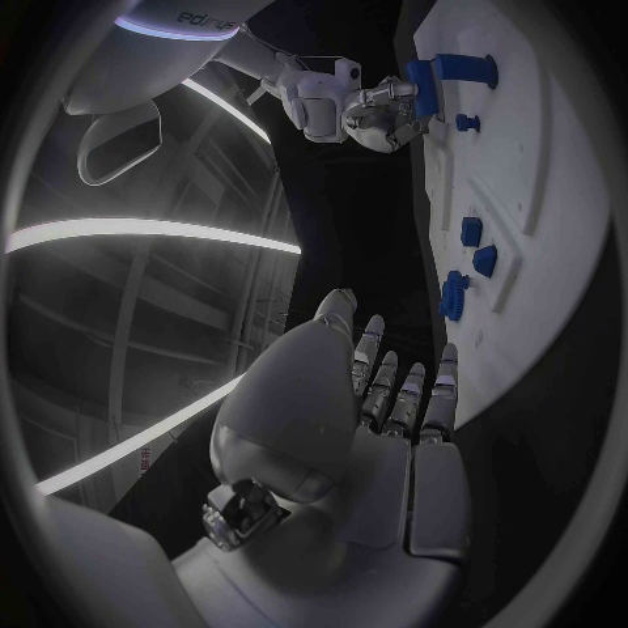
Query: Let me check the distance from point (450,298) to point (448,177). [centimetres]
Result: ~14 centimetres.
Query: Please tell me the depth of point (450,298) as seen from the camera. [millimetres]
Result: ~199 millimetres.
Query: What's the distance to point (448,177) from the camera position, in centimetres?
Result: ~18 centimetres.
